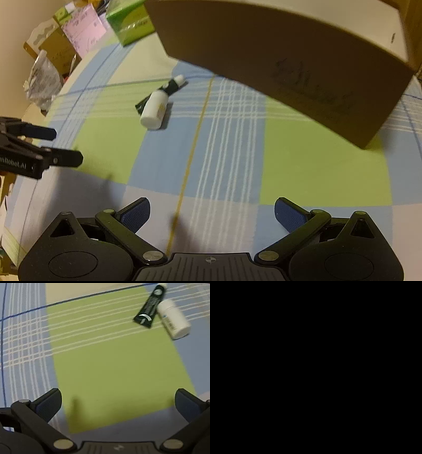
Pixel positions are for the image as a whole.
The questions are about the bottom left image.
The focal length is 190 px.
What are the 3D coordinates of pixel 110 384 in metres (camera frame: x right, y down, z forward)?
(0.006, 0.018, 0.215)

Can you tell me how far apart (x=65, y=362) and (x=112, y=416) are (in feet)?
0.28

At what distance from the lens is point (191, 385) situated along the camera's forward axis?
20.8 cm

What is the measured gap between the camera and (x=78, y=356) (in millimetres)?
227

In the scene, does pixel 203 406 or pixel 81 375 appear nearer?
pixel 203 406

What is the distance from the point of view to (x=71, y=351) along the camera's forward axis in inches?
9.04

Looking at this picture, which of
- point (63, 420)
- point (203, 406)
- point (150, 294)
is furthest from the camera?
point (150, 294)

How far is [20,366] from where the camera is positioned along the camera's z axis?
0.23 metres

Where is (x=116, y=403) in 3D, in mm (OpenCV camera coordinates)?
(12, 40, 207)

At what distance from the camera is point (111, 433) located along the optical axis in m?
0.20

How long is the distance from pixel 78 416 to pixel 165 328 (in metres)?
0.15

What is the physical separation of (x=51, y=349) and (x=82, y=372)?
5.1 cm

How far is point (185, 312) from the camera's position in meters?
0.24

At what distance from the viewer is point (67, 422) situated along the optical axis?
0.666 ft

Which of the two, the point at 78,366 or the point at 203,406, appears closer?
the point at 203,406

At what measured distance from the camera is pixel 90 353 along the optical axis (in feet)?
0.75

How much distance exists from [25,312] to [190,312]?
0.24 metres
